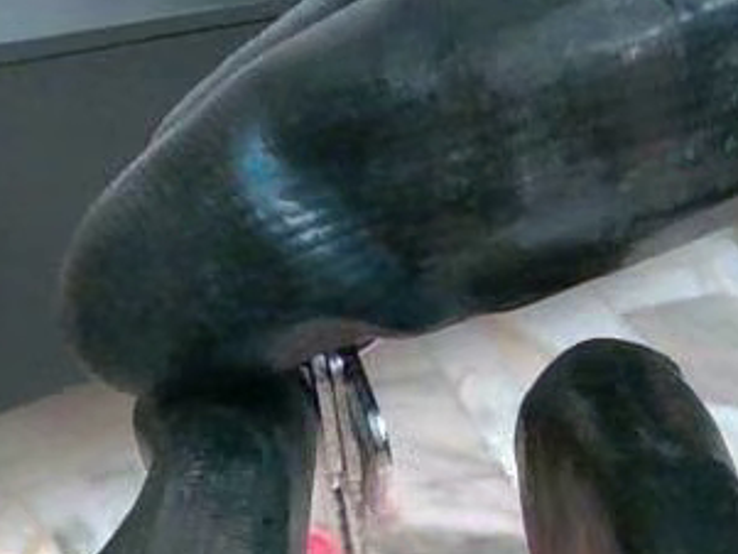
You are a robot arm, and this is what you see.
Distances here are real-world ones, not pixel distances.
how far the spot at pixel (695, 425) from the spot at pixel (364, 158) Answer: 1.4 inches
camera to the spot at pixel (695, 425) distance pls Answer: 3.2 inches
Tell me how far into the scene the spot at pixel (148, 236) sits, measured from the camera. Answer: 3.0 inches
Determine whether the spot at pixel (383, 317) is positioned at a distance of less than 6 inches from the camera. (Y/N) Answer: Y
